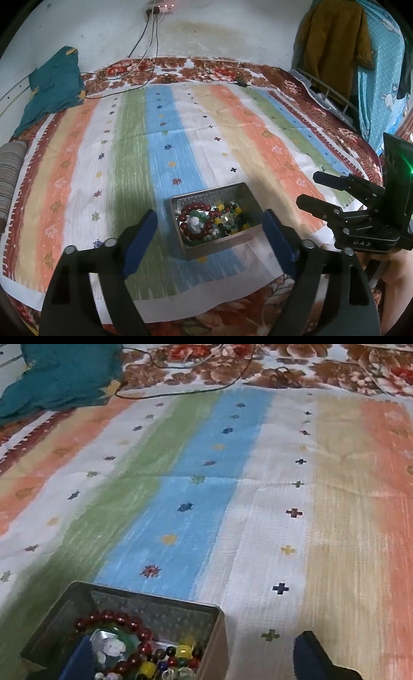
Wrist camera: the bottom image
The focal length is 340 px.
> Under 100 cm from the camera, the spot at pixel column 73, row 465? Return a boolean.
True
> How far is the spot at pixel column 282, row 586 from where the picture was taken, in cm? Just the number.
32.1
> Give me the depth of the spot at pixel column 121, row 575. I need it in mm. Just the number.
360
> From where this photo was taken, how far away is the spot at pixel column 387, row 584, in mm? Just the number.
306
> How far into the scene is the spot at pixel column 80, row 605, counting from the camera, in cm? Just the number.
27.7
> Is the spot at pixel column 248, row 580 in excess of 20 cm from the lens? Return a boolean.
True
